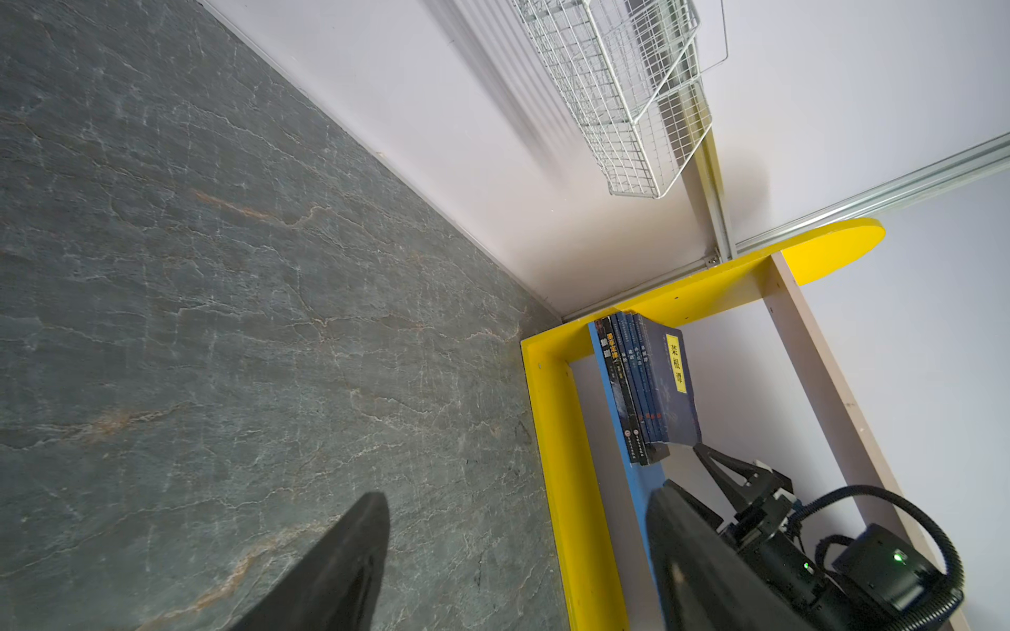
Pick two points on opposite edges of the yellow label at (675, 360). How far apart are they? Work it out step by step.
Physical size ≈ 9.0 cm
Edges: (671, 335), (682, 392)
Size in pixels = √((682 - 671)² + (392 - 335)²) = 58 px
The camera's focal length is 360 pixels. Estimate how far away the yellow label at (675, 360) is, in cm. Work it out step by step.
Distance = focal length · physical size / size in pixels = 360 · 9.0 / 58 = 55.9 cm
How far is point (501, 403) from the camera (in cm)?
54.0
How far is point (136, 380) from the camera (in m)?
0.218
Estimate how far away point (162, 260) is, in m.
0.249
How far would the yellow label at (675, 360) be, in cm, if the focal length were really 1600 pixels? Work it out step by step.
Distance = focal length · physical size / size in pixels = 1600 · 9.0 / 58 = 248.3 cm
